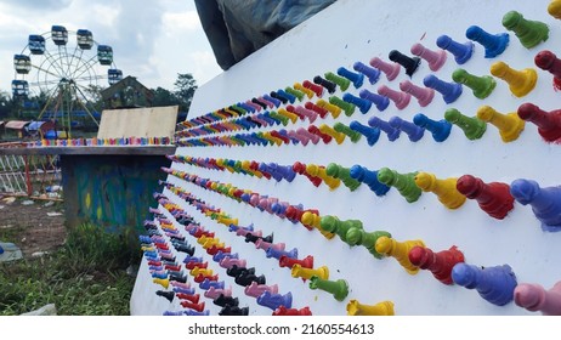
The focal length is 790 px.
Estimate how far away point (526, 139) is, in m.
0.651
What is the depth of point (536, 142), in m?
0.640
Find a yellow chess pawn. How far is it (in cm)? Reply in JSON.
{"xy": [441, 190], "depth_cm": 67.8}
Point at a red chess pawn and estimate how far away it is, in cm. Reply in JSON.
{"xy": [487, 196], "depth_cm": 62.7}
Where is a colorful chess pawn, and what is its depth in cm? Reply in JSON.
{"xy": [487, 282], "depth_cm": 60.3}
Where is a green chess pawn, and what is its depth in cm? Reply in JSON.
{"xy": [401, 182], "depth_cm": 73.0}
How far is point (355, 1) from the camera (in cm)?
107.4
